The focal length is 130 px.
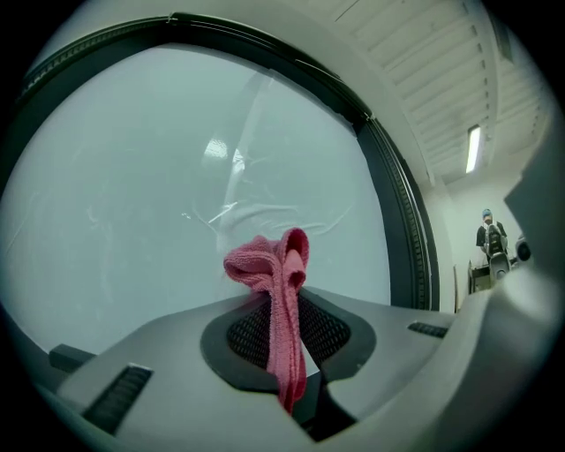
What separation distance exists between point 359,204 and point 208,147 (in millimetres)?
301

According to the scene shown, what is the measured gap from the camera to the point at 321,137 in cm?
28.0

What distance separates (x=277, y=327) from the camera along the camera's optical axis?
8.4 centimetres

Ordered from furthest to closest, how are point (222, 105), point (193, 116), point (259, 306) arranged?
point (222, 105) > point (193, 116) > point (259, 306)

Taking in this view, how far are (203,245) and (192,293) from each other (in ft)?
0.136

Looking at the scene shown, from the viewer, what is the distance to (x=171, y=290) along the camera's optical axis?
81mm

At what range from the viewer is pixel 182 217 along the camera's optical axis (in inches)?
3.98

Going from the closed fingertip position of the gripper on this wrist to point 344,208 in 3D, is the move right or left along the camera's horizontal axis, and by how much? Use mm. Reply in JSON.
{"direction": "right", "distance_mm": 106}

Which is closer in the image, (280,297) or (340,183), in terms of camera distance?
(280,297)

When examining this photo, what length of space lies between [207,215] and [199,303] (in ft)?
0.252

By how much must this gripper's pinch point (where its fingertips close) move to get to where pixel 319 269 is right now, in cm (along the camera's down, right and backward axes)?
(0.7, 3.8, -5.4)

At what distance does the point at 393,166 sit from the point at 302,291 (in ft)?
1.523

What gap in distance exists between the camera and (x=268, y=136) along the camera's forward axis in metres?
0.186

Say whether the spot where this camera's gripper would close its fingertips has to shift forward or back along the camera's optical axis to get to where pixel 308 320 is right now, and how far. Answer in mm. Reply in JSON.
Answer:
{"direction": "back", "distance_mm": 24}

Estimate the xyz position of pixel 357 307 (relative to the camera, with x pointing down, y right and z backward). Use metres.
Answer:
(0.047, 0.041, -0.062)

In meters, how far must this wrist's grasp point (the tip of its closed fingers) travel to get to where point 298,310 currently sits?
0.022

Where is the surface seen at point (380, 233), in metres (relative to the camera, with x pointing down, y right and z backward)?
(0.027, 0.255, -0.306)

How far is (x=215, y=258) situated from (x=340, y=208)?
8.20 inches

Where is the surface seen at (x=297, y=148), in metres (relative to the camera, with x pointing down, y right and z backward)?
(-0.130, 0.024, -0.214)

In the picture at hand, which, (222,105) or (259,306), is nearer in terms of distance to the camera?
(259,306)

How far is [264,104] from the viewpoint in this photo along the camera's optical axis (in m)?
0.210

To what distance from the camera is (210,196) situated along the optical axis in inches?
4.71

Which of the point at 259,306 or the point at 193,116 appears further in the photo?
the point at 193,116

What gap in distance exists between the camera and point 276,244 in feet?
0.346

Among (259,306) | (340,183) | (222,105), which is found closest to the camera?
(259,306)

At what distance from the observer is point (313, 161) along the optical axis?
0.748 feet
